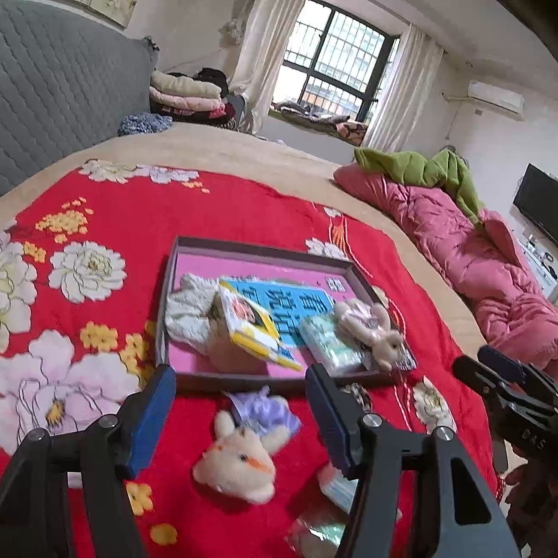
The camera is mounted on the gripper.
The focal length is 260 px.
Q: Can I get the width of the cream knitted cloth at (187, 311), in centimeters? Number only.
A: 5
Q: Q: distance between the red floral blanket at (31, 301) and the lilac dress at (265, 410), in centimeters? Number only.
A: 27
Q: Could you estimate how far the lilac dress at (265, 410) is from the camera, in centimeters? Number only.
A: 20
